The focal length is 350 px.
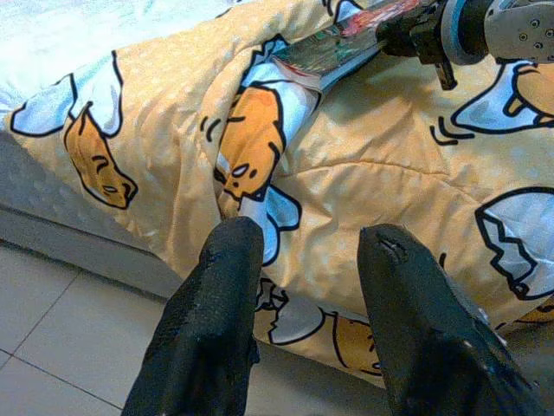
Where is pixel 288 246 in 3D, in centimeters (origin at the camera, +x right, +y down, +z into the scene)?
(0.9, 4.7, 43.7)

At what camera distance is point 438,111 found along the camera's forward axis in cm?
41.4

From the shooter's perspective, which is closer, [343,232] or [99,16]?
[343,232]

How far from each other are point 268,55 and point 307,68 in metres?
0.07

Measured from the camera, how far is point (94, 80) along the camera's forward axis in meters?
0.55

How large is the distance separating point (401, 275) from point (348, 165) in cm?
34.3

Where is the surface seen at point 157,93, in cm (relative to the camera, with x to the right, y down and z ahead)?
(-17.1, -15.9, 48.2)

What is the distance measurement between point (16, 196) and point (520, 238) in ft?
3.11

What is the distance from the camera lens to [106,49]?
64.1cm

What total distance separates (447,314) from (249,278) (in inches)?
1.54

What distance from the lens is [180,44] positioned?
0.56m

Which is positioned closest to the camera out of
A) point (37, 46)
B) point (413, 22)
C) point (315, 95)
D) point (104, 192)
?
point (413, 22)

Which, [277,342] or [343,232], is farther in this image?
[277,342]

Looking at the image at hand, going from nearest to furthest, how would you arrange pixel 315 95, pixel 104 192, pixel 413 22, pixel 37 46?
pixel 413 22
pixel 315 95
pixel 104 192
pixel 37 46

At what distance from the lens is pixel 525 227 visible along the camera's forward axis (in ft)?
1.19

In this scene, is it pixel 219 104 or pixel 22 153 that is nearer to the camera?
pixel 219 104

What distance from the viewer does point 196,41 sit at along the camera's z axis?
0.56 meters

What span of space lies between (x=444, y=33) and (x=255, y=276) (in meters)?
0.35

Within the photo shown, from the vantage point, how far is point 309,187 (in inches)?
16.64

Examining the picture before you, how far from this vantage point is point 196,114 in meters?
0.45

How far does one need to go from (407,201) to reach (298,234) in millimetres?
133

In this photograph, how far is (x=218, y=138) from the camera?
1.454ft

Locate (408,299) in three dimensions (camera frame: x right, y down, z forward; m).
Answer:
(0.025, 0.018, 0.069)
